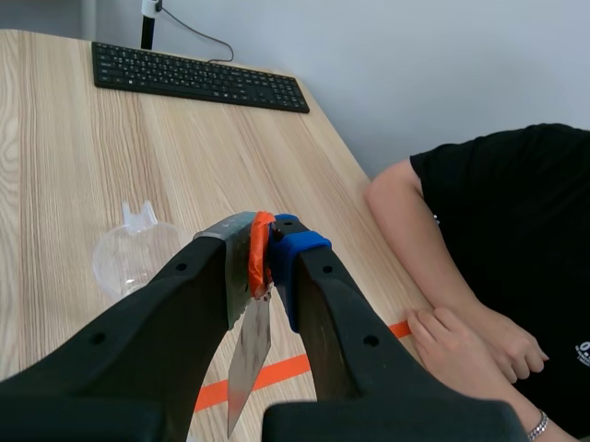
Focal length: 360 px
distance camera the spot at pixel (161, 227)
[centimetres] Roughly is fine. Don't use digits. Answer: thirty-six centimetres
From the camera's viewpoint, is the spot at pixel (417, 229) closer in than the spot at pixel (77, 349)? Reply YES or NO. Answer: NO
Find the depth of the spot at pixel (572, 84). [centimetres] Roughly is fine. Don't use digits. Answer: sixty-eight centimetres
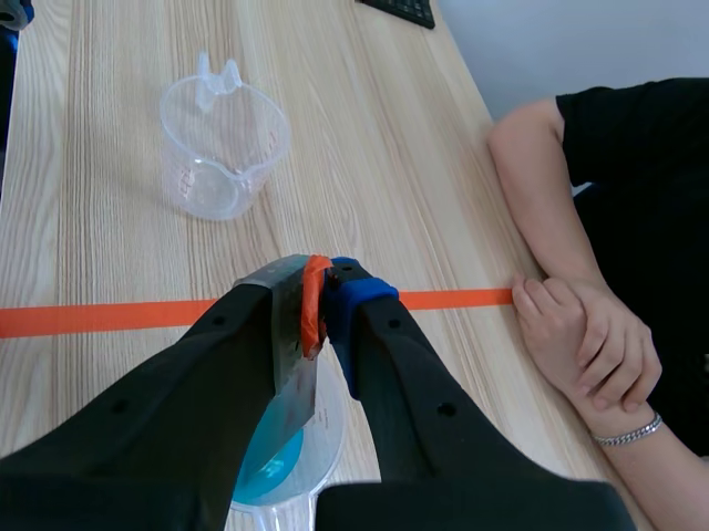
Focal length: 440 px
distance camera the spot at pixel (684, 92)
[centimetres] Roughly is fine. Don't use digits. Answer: fifty centimetres
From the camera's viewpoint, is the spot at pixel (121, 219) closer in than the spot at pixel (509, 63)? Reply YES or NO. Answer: YES
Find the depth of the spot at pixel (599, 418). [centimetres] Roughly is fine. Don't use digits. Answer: forty-three centimetres
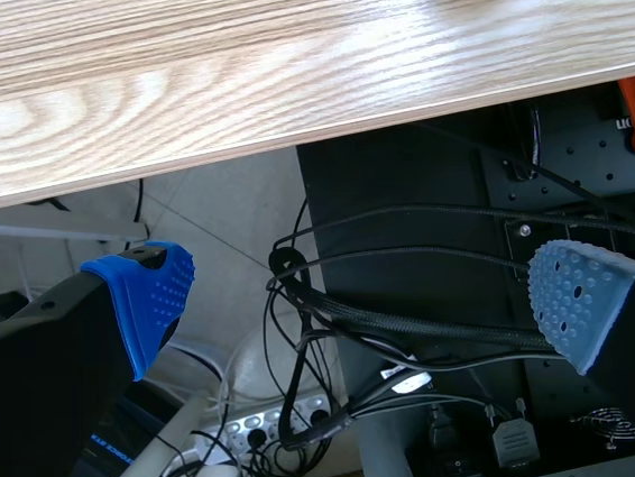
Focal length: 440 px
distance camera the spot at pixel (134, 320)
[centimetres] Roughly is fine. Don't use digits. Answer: nine centimetres
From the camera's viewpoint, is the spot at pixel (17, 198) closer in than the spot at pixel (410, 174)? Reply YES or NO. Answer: YES
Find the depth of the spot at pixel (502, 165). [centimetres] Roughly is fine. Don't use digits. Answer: thirty-eight centimetres
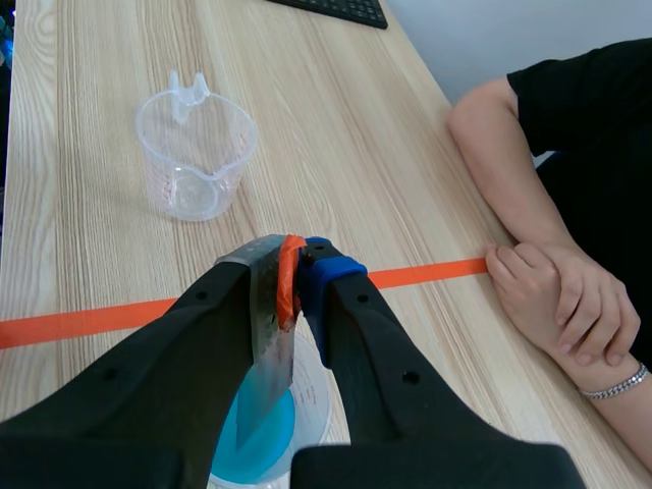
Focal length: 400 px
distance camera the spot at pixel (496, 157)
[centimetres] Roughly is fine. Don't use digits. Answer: fifty-three centimetres
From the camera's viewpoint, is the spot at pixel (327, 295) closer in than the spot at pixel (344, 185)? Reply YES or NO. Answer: YES
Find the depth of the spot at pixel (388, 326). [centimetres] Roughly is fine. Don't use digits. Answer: eight centimetres
